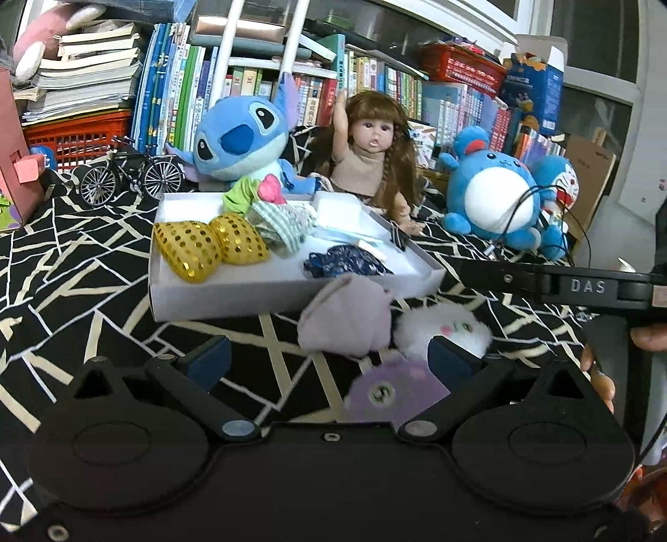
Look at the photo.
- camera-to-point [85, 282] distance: 23.0 centimeters
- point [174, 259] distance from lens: 26.1 centimeters
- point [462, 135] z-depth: 55.9 centimeters
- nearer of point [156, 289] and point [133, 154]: point [156, 289]
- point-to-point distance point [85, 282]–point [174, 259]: 9.9 centimeters
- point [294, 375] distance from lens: 21.3 centimeters
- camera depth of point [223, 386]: 18.9 centimeters
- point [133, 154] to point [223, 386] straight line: 40.8 centimeters
